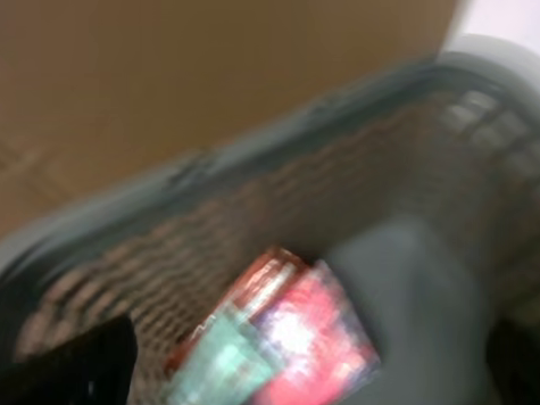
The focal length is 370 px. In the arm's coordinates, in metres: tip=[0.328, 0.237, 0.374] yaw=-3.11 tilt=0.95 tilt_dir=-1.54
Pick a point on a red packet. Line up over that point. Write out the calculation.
Red packet: pixel (310, 328)
Going straight down, the gripper lands at: (307, 386)
Error right in the image ~ 0.004 m
Error up in the image ~ 0.056 m
Image right, in the arm's axes = (cos(yaw), sin(yaw)) = (cos(-3.11), sin(-3.11)) = (-1.000, -0.032)
Image up, in the arm's axes = (-sin(yaw), cos(yaw)) = (0.032, -1.000)
Move = error right * image right + error up * image up = 0.004 * (-1.000, -0.032) + 0.056 * (0.032, -1.000) = (-0.002, -0.056) m
Goal = tip + move = (0.328, 0.237) + (-0.002, -0.056) = (0.326, 0.181) m
Distance to move = sqrt((-0.002)**2 + (-0.056)**2) = 0.056 m
Lined up to begin with (within 0.02 m)? 0.056 >= 0.02, so no
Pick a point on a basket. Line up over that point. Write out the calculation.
Basket: pixel (414, 182)
Going straight down, the gripper lands at: (307, 386)
Error right in the image ~ 0.120 m
Error up in the image ~ 0.206 m
Image right, in the arm's axes = (cos(yaw), sin(yaw)) = (cos(-3.11), sin(-3.11)) = (-1.000, -0.032)
Image up, in the arm's axes = (-sin(yaw), cos(yaw)) = (0.032, -1.000)
Move = error right * image right + error up * image up = 0.120 * (-1.000, -0.032) + 0.206 * (0.032, -1.000) = (-0.113, -0.210) m
Goal = tip + move = (0.328, 0.237) + (-0.113, -0.210) = (0.215, 0.027) m
Distance to move = sqrt((-0.113)**2 + (-0.210)**2) = 0.238 m
Lined up to begin with (within 0.02 m)? 0.238 >= 0.02, so no
